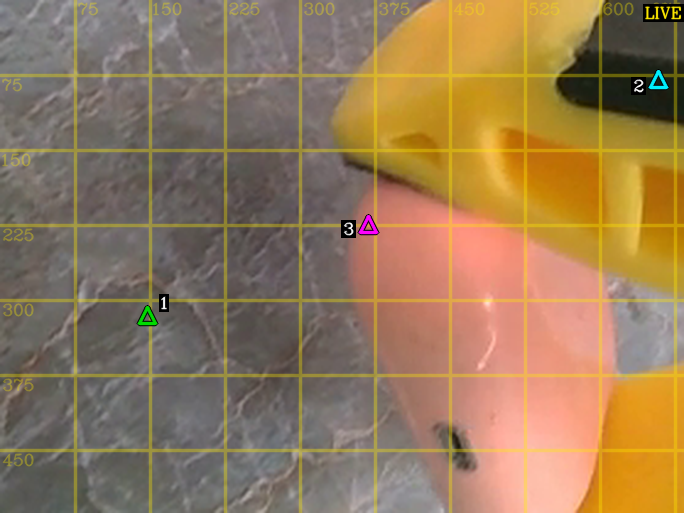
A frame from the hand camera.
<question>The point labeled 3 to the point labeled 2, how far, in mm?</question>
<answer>I get 38 mm.</answer>
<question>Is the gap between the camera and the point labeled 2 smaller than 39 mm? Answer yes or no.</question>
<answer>no</answer>
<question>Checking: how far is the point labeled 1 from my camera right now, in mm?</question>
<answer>I'd say 130 mm.</answer>
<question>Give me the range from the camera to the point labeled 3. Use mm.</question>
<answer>Close to 103 mm.</answer>
